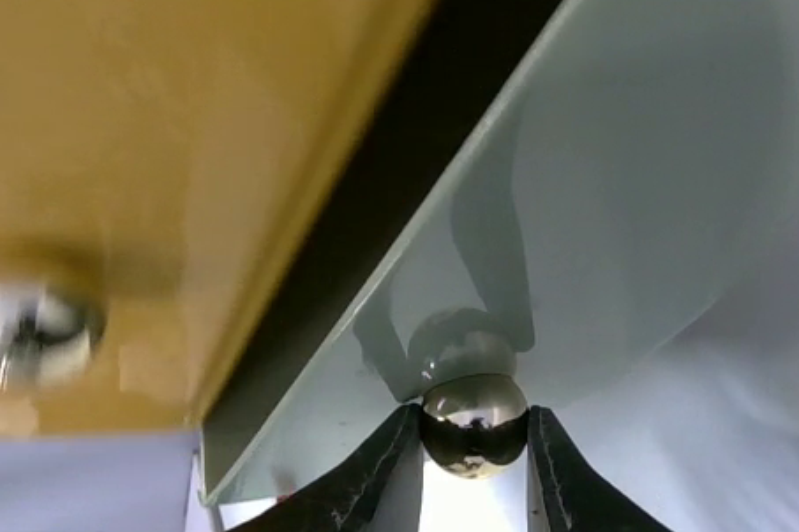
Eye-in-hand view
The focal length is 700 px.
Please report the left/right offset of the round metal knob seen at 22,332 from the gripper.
Left by 6.7 cm
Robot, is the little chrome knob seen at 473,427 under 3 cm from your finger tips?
Yes
